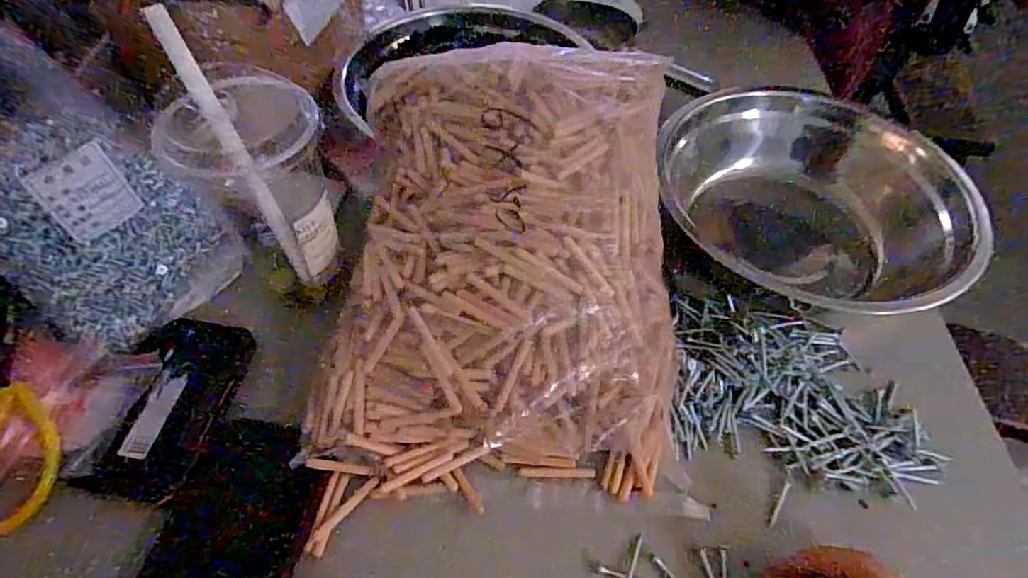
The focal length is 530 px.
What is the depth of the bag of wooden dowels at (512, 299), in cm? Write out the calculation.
Edges: (488, 47), (488, 462)
Actual size ≈ 29.3 cm
Size in pixels = 462 − 47 = 415 px
Distance = focal length × actual size ÷ size in pixels = 530 × 29.3 ÷ 415 = 37.4 cm
